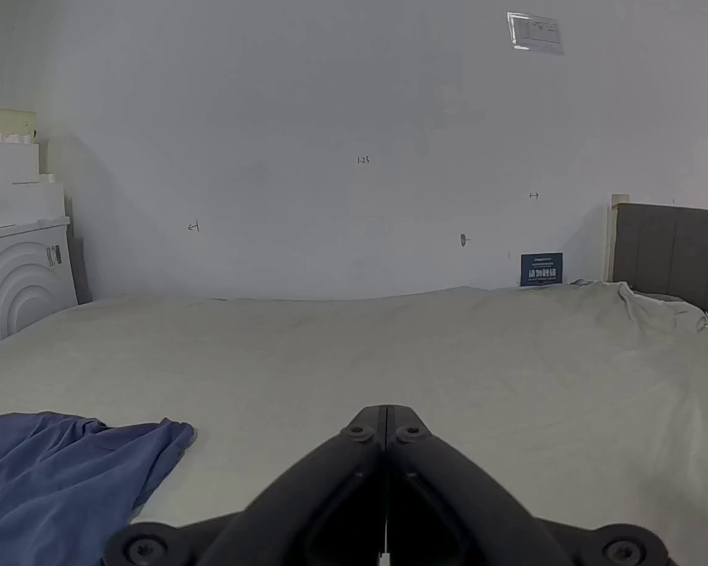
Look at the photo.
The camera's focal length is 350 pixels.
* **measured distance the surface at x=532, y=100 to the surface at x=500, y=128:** 17.1 centimeters
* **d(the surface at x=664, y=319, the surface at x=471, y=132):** 83.8 centimeters
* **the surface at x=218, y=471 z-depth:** 39.0 centimeters
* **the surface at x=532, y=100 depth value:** 100.7 centimeters
